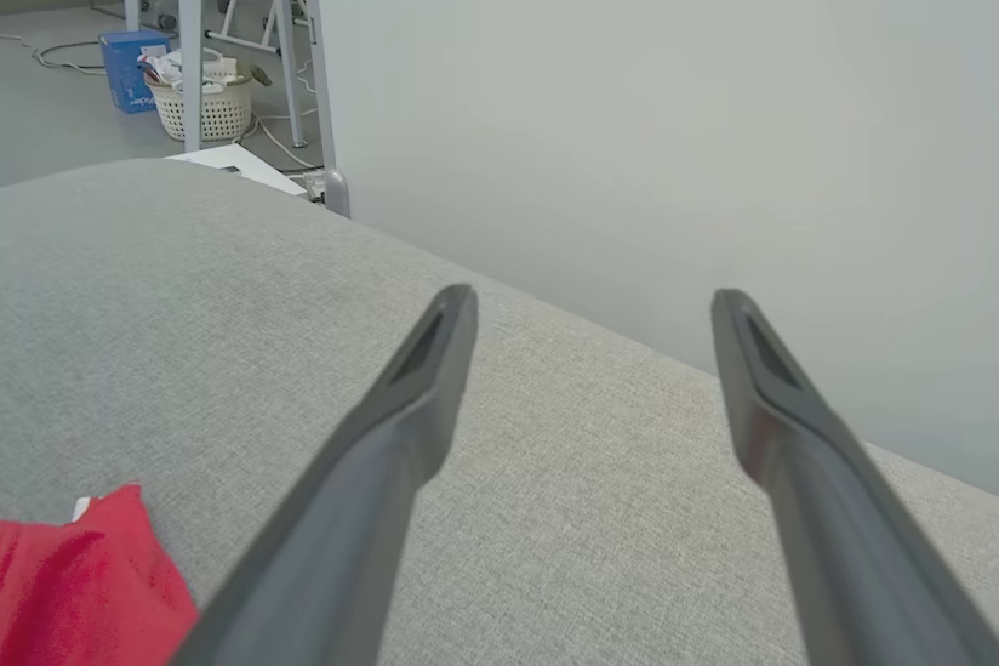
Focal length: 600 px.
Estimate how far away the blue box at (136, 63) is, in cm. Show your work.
True size ≈ 23.5 cm
Opposite edges: (133, 31), (141, 112)
Size in the image = √((141 - 133)² + (112 - 31)²) = 81 px
Distance = focal length · true size / size in the image = 600 · 23.5 / 81 = 174.1 cm
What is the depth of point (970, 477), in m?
0.522
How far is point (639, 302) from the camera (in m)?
0.664
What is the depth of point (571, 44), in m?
0.587
